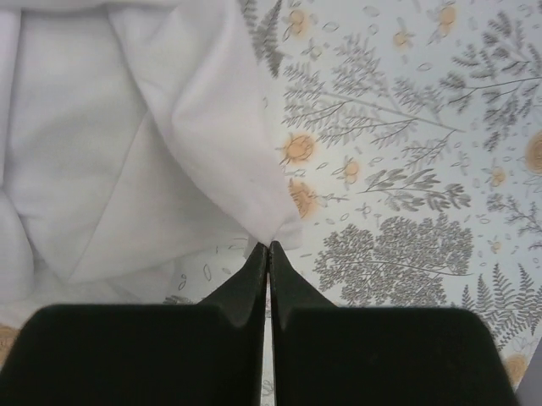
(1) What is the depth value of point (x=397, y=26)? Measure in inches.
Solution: 9.1
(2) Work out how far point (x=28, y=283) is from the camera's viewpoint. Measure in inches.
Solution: 7.3
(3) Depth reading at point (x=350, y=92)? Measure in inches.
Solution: 9.2
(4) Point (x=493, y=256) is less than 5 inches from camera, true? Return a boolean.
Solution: false
